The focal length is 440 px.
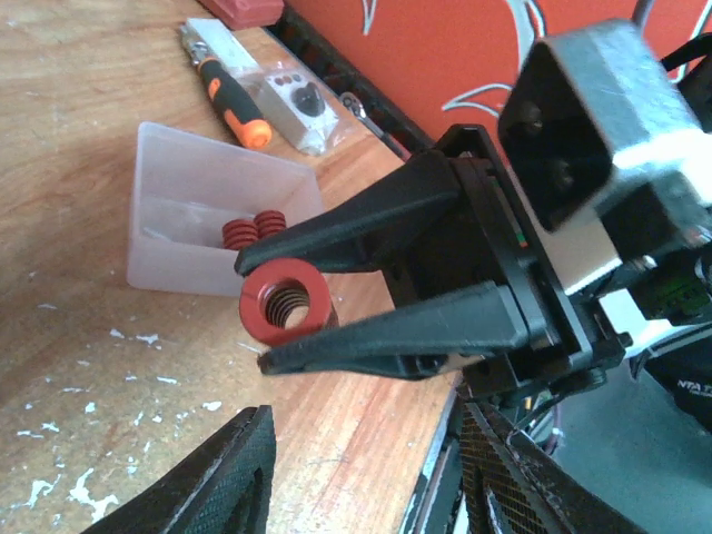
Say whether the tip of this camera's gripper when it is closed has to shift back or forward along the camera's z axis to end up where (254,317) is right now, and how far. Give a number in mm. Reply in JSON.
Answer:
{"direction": "forward", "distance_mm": 40}

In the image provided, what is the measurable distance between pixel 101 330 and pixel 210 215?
0.140 meters

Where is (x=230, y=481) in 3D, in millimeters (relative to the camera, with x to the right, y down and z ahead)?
(-21, 33, 68)

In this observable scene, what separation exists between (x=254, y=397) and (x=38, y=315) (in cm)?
15.1

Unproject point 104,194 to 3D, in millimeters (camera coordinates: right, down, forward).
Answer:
(-208, -63, 344)

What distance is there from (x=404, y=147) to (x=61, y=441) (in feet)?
1.855

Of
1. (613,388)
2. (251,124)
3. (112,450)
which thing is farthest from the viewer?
(613,388)

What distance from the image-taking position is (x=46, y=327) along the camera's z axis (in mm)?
273

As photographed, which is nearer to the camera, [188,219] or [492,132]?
[188,219]

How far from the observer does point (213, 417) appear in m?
0.300

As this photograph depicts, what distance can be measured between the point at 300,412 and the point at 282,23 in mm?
582

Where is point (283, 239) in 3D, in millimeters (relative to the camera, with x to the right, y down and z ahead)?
(-25, -10, 138)

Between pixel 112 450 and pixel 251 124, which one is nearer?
pixel 112 450

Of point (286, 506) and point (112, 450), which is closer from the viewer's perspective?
point (112, 450)

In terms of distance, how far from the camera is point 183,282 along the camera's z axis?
32.0cm

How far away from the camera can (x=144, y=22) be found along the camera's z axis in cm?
48.1

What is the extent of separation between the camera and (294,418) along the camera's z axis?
1.093 ft

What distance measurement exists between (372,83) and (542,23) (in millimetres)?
254

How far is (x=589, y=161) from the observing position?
0.331ft

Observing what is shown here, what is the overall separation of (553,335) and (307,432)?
0.238m

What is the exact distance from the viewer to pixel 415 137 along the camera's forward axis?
2.175ft

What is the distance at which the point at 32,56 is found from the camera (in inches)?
14.79

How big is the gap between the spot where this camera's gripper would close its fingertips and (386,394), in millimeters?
310

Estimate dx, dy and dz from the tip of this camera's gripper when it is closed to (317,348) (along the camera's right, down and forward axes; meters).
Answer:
(-0.014, -0.011, 0.033)

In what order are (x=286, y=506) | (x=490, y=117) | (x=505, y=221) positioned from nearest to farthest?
(x=505, y=221) → (x=286, y=506) → (x=490, y=117)

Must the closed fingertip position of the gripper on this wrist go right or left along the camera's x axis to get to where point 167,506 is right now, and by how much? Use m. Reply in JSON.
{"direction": "left", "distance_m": 0.025}

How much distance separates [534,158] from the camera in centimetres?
12.1
